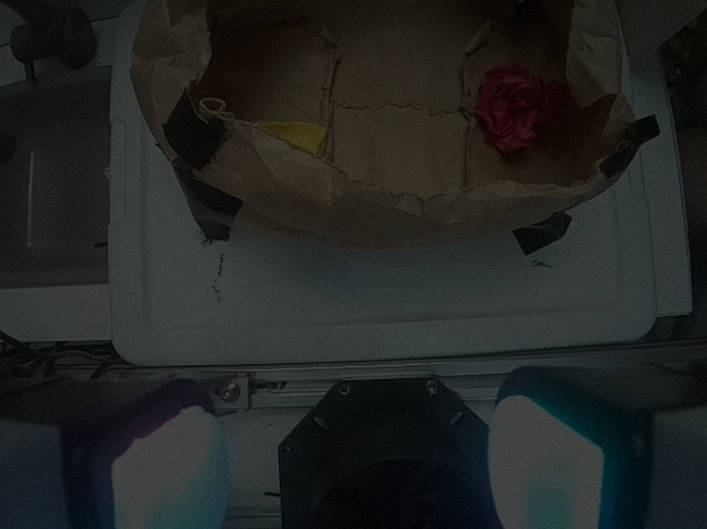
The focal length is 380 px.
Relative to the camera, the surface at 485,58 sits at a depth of 28.3 cm.
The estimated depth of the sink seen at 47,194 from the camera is 33.0 cm.
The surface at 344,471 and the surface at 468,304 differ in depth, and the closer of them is the surface at 344,471.
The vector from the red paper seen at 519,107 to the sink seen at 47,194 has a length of 40.5 cm.
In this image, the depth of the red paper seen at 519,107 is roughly 26.0 cm.
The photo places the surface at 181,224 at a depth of 28.0 cm.
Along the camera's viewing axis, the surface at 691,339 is 28.6 cm out.
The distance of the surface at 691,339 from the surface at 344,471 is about 29.2 cm.
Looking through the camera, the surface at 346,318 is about 27.5 cm away.
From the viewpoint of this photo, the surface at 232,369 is 27.2 cm away.
